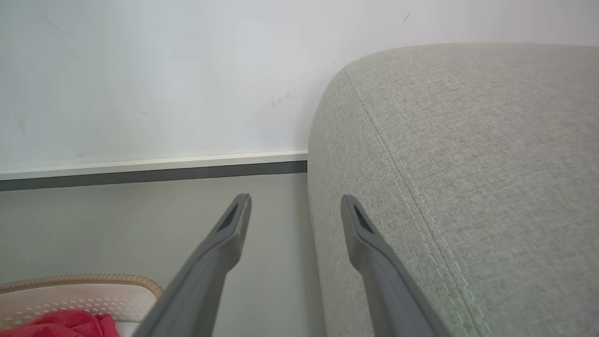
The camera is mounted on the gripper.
> Quick one: depth of the seat seen at x=468, y=164?
about 132 millimeters
> So how far is the seat seen at x=468, y=164 from the baseboard seen at x=155, y=165?
about 609 millimeters
> Which object, the basket seen at x=79, y=281 or the baseboard seen at x=155, y=165, has more distance to the camera?
the baseboard
> From this vantage point, how far off is the point at x=100, y=203?
about 530 millimeters
> Work out how far the basket seen at x=79, y=281 is from the clothing seen at x=65, y=325.
about 90 millimeters
> From where the camera is, is the clothing seen at x=65, y=325 the more distant one compared to the point at x=284, y=208?
no
> Quick one: depth of the point at x=280, y=246?
about 465 millimeters
